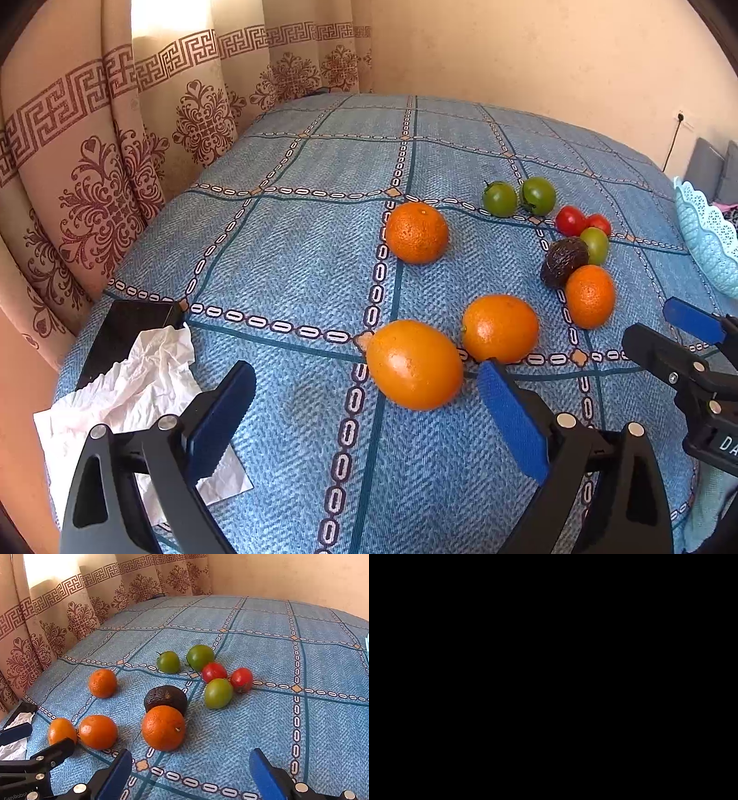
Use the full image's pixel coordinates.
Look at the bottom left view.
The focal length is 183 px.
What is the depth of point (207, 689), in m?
0.18
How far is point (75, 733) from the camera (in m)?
0.17
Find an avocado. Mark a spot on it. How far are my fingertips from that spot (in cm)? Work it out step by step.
Where the fingertips would meet: pixel (190, 754), depth ≈ 12.9 cm
Avocado: pixel (165, 697), depth ≈ 16.2 cm
Forward = object depth − fingertip depth = 16.2 − 12.9 = 3.3 cm
Right of the fingertips ≈ -2.2 cm
Down from the fingertips ≈ -4.2 cm
Straight-line distance = √(forward² + right² + down²) = √(3.3² + (-2.2)² + (-4.2)²) = 5.8 cm
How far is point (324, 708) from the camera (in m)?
0.15
